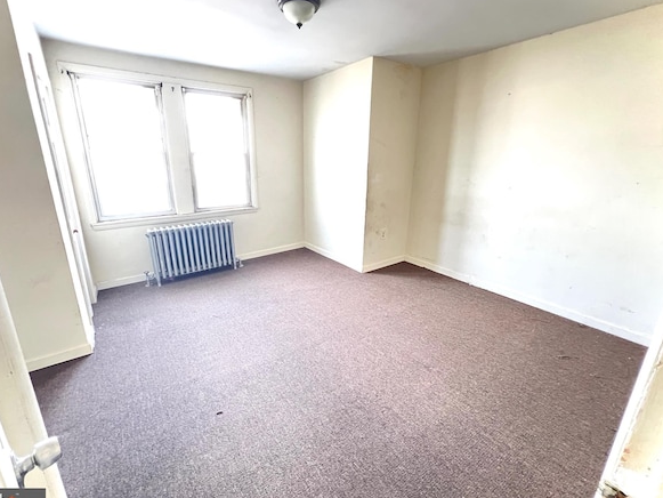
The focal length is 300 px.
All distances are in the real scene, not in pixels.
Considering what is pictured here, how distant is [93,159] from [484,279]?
4211 mm

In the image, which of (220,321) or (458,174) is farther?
(458,174)

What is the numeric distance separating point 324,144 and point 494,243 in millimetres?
2312

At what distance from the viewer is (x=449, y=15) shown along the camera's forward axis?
6.92 ft

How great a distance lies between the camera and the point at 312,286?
3353 millimetres

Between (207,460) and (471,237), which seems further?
(471,237)

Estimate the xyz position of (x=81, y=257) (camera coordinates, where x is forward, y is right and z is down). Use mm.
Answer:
(2665, -2260, 75)

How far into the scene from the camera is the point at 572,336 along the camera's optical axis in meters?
2.50

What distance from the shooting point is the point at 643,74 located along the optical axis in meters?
2.14

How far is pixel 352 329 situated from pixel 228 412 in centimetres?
115

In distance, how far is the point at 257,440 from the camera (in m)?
1.56

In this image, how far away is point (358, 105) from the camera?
331 centimetres

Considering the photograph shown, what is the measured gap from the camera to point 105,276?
10.4 ft

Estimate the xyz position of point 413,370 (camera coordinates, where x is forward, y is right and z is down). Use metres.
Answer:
(2.08, 0.55, 0.82)

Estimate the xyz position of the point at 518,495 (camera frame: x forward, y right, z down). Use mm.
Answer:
(1359, 804, 1059)

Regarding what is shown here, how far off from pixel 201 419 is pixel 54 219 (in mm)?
1515

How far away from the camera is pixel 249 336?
2.42m

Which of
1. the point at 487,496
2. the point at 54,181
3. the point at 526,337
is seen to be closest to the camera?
the point at 487,496

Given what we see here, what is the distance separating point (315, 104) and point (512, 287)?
3139 millimetres

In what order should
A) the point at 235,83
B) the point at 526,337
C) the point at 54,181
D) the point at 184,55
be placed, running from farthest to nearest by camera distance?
the point at 235,83, the point at 184,55, the point at 526,337, the point at 54,181

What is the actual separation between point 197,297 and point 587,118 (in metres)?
3.73

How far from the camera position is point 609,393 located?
1919 mm

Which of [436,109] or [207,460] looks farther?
[436,109]
